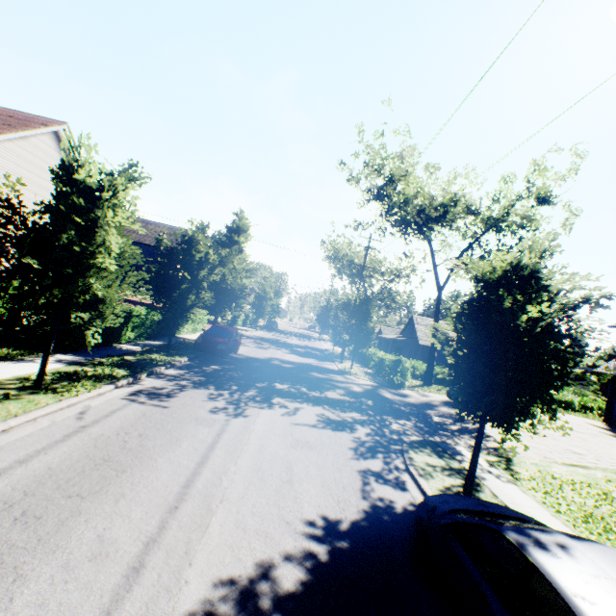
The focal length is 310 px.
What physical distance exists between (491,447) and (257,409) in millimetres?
9337

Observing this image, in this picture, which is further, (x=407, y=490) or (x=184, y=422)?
(x=184, y=422)

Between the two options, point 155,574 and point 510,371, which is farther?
point 510,371

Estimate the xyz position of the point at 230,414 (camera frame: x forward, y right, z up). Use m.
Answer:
(9.41, -2.37, -3.25)

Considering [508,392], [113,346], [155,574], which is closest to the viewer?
[155,574]

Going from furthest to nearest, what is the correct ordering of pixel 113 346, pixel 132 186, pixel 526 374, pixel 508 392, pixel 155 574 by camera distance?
1. pixel 113 346
2. pixel 132 186
3. pixel 508 392
4. pixel 526 374
5. pixel 155 574

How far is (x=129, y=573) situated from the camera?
3.63 metres

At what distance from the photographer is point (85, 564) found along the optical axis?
142 inches

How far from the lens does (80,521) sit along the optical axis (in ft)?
13.8

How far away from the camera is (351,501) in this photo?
6.23 meters

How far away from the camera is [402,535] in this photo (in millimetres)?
5547

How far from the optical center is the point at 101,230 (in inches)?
288

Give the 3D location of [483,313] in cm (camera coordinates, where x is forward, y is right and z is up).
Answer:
(730, 417, -13)

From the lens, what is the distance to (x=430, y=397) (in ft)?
66.3

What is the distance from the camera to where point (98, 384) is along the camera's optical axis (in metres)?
8.91

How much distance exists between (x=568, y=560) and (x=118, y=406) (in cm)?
914

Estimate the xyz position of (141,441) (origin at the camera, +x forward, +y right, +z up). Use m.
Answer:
(6.65, -3.61, -2.88)

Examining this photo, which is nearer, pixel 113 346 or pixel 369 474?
pixel 369 474

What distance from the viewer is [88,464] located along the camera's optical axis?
546 centimetres

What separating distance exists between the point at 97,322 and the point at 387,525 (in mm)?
8139

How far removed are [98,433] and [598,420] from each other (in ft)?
98.2

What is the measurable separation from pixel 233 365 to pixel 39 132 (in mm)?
19788

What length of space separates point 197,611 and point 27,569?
1.94 meters
